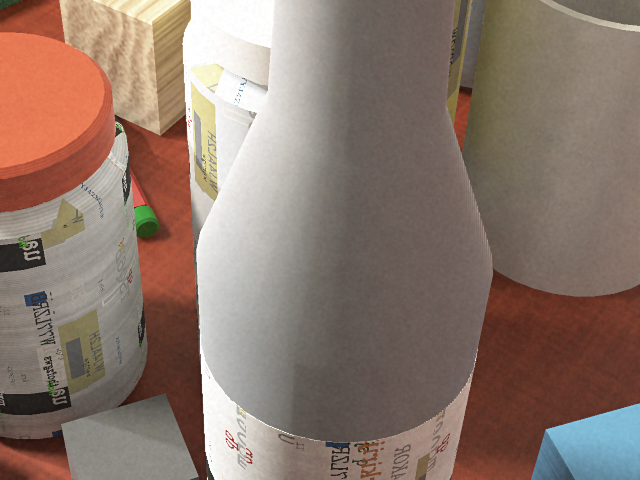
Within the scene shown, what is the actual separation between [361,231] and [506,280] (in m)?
0.229

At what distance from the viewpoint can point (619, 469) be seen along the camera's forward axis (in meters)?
0.315

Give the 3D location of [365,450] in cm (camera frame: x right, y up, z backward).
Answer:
(0.9, -4.2, -23.5)

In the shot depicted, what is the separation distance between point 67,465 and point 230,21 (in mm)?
159

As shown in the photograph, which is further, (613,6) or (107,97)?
(613,6)

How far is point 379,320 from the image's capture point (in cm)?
21.3

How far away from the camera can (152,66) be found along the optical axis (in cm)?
45.1

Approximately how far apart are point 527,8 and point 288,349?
181 mm

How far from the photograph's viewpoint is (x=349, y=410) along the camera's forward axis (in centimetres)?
22.6

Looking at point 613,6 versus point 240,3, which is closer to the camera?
point 240,3

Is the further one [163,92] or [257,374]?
[163,92]

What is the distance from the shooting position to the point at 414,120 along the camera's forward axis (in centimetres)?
19.7

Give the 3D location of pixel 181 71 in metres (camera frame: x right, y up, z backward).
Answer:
(-0.055, 0.067, -0.468)

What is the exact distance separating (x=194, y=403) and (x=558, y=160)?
14.2 centimetres

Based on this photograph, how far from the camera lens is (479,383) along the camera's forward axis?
15.41 inches

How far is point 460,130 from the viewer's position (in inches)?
19.11

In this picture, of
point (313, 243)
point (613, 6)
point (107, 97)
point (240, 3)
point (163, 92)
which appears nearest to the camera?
point (313, 243)

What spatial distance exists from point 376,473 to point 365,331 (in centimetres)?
4.3

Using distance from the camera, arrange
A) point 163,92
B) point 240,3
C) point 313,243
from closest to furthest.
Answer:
1. point 313,243
2. point 240,3
3. point 163,92

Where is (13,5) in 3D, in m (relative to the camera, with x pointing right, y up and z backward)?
(-0.140, 0.107, -0.537)

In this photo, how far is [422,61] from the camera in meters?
0.190

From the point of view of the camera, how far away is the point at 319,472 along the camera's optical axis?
241 mm

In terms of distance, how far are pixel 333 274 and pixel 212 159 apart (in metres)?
0.104
